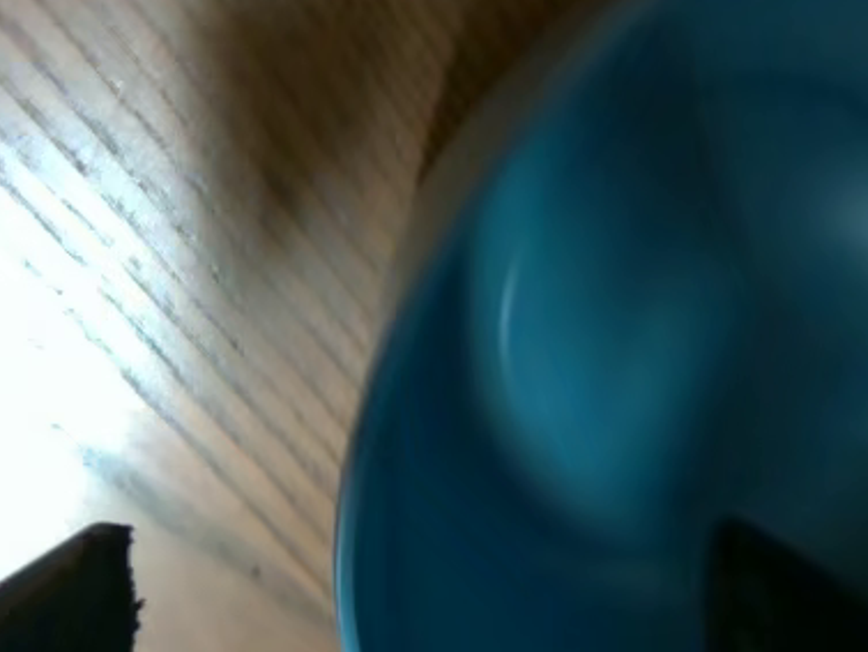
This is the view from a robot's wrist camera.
Give the horizontal offset in the image from the fingertips to the blue cup. right 7.4 centimetres
Is the blue cup still farther away than 10 centimetres along the line the tool tip is pointing? Return a boolean. false
